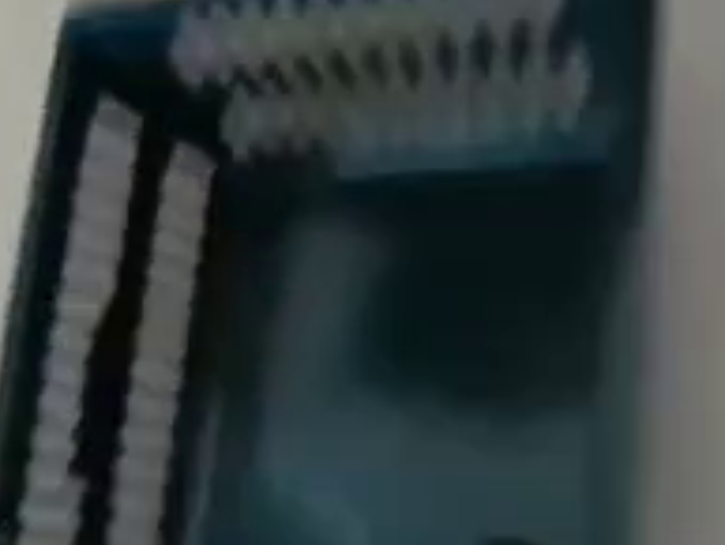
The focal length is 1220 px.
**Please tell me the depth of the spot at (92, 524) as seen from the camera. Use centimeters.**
around 23.9 cm

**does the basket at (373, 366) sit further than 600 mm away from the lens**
no

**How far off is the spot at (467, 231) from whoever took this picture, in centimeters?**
around 26.0 cm

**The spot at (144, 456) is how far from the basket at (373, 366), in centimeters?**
around 5.2 cm

